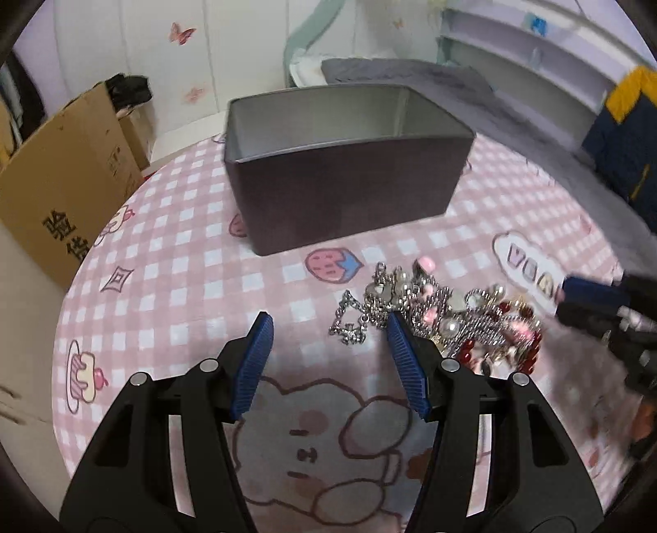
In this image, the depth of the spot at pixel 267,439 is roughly 0.089 metres.
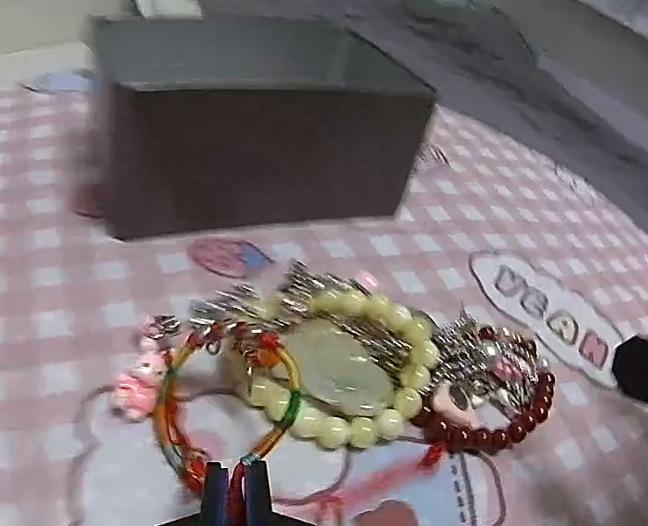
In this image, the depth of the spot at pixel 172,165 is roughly 0.197 metres.
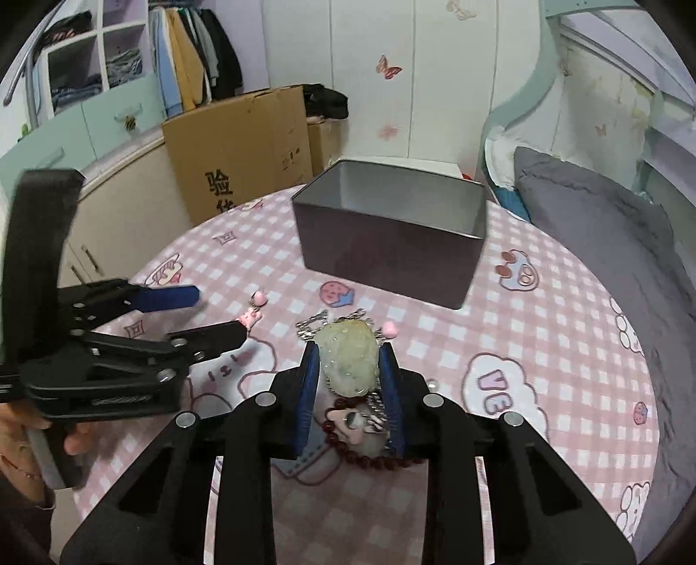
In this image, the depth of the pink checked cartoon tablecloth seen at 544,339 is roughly 0.167 metres.
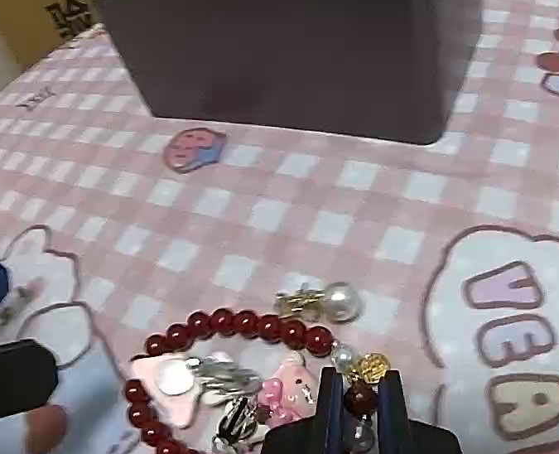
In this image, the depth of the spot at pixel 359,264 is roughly 0.151 metres.
